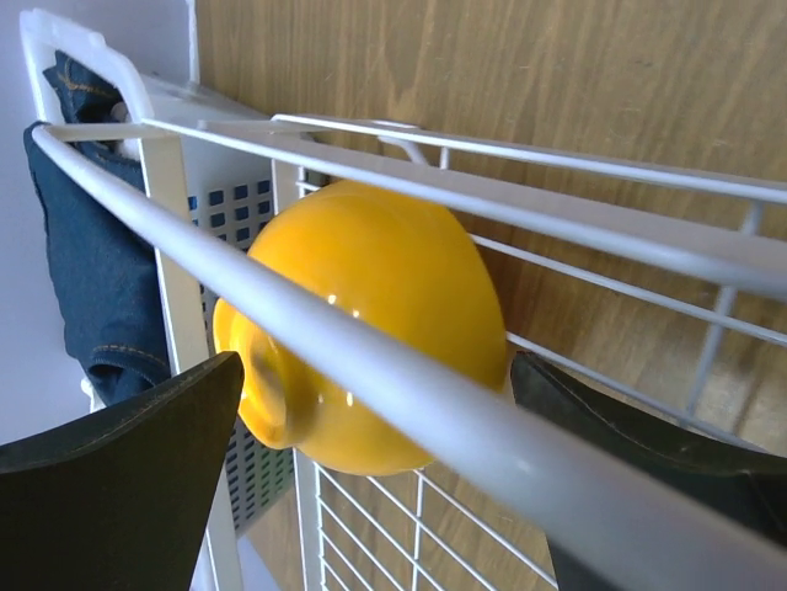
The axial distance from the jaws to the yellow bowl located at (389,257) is 1.5 centimetres.
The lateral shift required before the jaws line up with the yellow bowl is 0.4 centimetres to the right.
